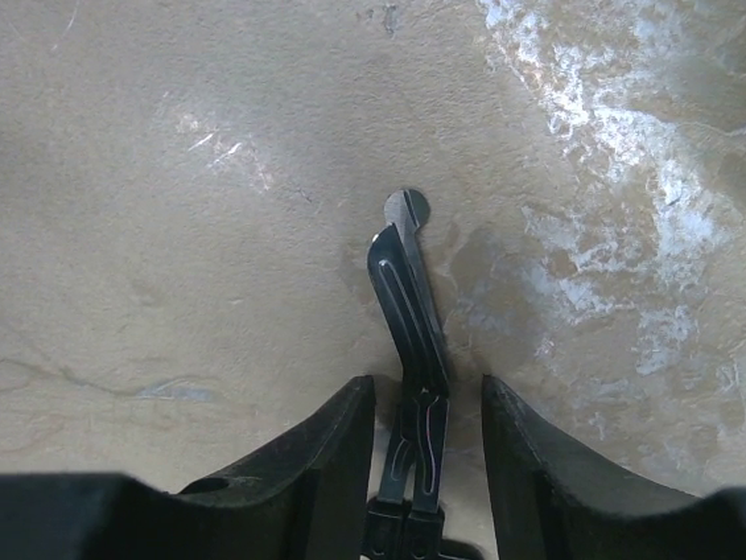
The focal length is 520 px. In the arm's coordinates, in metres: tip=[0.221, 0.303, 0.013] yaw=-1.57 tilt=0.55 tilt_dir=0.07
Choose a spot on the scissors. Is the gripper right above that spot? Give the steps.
Scissors: at (419, 346)
Where the gripper would land: (426, 387)
Offset right in the image: about -0.001 m
Offset up in the image: about 0.014 m
Image right, in the arm's axes = (cos(yaw), sin(yaw)) = (cos(-1.57), sin(-1.57)) = (0.001, -1.000)
Image up, in the arm's axes = (-sin(yaw), cos(yaw)) = (1.000, 0.001)
Move = offset right * image right + offset up * image up = -0.001 * (0.001, -1.000) + 0.014 * (1.000, 0.001) = (0.014, 0.001) m
New position = tip + move = (0.221, 0.303) + (0.014, 0.001) = (0.235, 0.304) m
Distance to move = sqrt(0.014^2 + 0.001^2) = 0.014 m
Lined up (within 0.02 m)? 0.014 < 0.02, so yes
